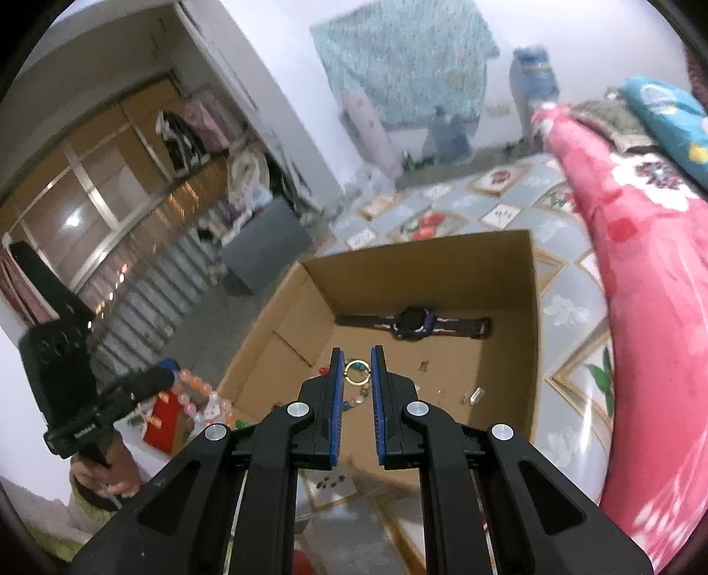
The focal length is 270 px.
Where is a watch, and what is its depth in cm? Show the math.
Position in the image: (414, 324)
Edges: (413, 306), (413, 340)
Apparent span = 340 − 306 = 34 px
Actual span ≈ 4.0 cm
Distance from the camera = focal length × actual span / apparent span = 270 × 4.0 / 34 = 31.8 cm
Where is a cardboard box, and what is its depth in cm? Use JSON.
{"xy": [478, 274], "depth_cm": 24.2}
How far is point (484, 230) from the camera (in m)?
0.372
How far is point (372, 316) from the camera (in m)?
0.350
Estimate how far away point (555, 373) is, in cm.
18.6
